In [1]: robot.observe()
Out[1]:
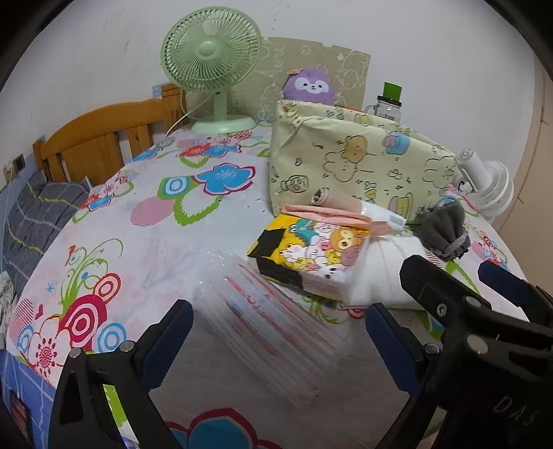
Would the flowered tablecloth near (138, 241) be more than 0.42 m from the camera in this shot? No
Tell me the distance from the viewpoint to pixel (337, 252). 0.129 m
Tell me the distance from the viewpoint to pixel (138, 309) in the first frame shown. 0.124 m
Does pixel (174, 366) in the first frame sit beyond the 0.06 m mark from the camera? Yes
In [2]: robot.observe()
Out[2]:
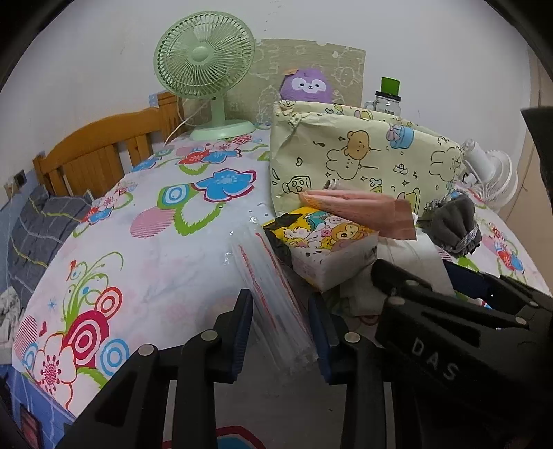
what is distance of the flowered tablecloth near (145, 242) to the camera 0.180 m
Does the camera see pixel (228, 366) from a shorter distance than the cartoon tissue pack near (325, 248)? Yes
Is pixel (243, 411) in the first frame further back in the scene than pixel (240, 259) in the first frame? No
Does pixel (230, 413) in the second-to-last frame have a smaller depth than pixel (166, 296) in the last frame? Yes
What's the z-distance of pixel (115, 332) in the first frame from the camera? 0.106 m
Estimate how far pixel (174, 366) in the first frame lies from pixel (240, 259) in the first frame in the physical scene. 0.096 m
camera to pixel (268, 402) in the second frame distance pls 0.088 m
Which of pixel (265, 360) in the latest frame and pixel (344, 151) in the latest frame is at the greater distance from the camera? Pixel (344, 151) in the latest frame
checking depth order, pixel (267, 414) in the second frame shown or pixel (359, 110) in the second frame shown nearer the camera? Pixel (267, 414) in the second frame shown
